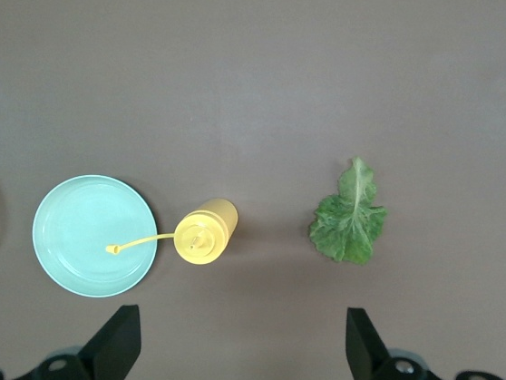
Suppose a robot labels objects in order along a horizontal pass, and the yellow bottle at (204, 232) gets a later label than the green lettuce leaf. Did it start at the right or left?

right

Counting items across the picture from one side, which side, right or left, should you count from for the green lettuce leaf to be counted after the yellow bottle at (204, 232)?

left

